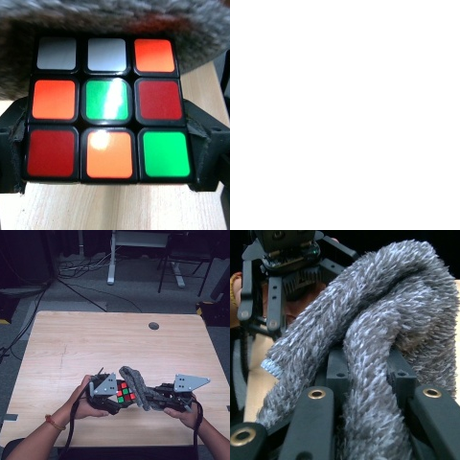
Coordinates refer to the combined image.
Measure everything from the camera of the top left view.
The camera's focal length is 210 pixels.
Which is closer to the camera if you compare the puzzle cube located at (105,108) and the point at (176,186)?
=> the puzzle cube located at (105,108)
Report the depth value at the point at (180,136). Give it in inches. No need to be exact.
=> about 3 in
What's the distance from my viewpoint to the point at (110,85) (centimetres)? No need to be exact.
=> about 9 cm
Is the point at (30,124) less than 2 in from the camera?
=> no
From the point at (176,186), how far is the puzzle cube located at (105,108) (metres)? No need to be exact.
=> about 0.15 m
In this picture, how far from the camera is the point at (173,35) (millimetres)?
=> about 97 mm
